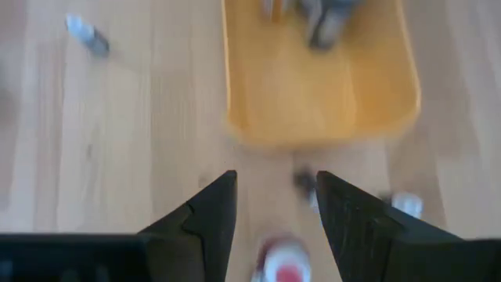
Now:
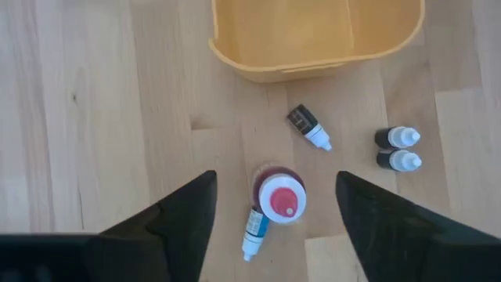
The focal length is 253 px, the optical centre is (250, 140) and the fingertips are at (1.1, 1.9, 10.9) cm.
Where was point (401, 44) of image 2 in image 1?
[399, 120]
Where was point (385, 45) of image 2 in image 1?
[385, 122]
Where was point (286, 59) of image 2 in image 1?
[292, 132]
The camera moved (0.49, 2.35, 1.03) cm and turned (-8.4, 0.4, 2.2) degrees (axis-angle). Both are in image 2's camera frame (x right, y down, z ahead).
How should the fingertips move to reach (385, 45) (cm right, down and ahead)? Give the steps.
Same point in image 1: (385, 122)
Lens distortion: small
With the camera's turn undone = (385, 122) rotated by (8.4, -0.4, -2.2) degrees = (384, 79)
Parallax in y = 79 − 45 = 34 px
Pixels from centre = 79 − 140 = -61 px
Depth = (focal length × move down − pixels from centre × move ahead) / parallax = (253 × 2.35 − (-61) × 1.03) / 34 = (594.55 − (-62.83)) / 34 = 657.38 / 34 = 19.3 cm
Right of the camera = (x − centre x) × depth / focal length = (385 − 250) × 19.3 / 253 = 10.3 cm
Down from the camera = (y − centre y) × depth / focal length = (45 − 140) × 19.3 / 253 = -7.2 cm
Offset = (right, down, depth) − fingertips = (10.3, -7.2, 19.3) − (1.1, 1.9, 10.9) = (9.2, -9.1, 8.4) cm
Between the fingers? no
